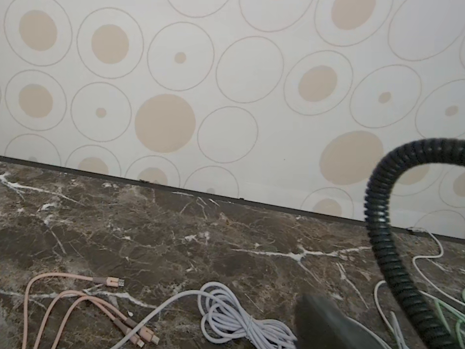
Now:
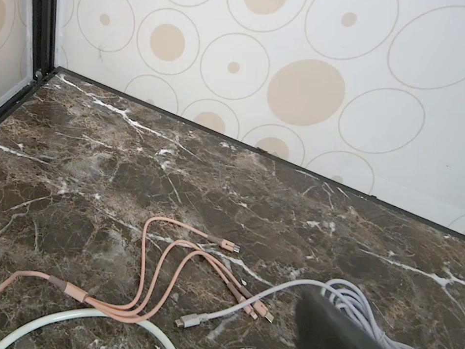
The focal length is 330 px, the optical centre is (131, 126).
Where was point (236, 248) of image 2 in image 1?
[121, 282]
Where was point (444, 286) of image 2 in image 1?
[299, 261]
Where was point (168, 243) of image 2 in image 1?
[53, 299]
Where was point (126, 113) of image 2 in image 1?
[5, 177]
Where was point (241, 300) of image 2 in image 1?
[127, 332]
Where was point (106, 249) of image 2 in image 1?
out of view
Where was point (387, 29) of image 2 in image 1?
[210, 60]
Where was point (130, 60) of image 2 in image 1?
[3, 123]
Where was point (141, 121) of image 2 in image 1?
[21, 181]
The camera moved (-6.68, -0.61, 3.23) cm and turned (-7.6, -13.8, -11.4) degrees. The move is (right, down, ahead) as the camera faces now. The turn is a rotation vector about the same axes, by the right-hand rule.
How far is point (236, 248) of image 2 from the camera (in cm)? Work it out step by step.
Same point in image 1: (121, 282)
Lens distortion: small, but non-square pixels can throw off triangulation
Estimated depth ≈ 38.8 cm
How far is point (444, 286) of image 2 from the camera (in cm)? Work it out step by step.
Same point in image 1: (299, 261)
Lens distortion: small, but non-square pixels can throw off triangulation
Estimated depth ≈ 41.3 cm
